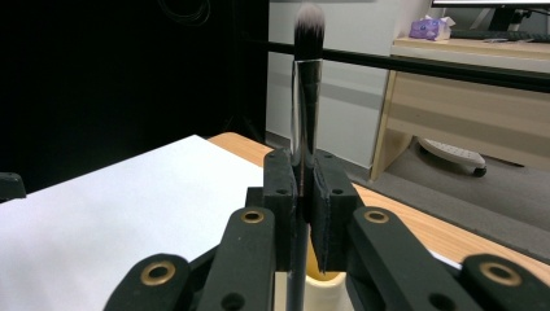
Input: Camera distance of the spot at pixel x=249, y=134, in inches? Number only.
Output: 68.2
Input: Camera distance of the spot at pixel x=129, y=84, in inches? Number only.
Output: 51.4
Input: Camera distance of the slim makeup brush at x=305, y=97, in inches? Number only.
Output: 3.4
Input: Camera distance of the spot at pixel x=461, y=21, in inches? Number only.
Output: 63.0
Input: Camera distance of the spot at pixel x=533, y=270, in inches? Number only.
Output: 13.4
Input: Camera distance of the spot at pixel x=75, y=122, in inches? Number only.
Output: 47.0
